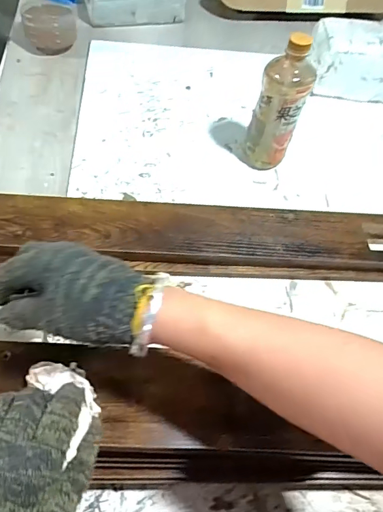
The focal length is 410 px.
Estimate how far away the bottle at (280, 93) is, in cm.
62.2
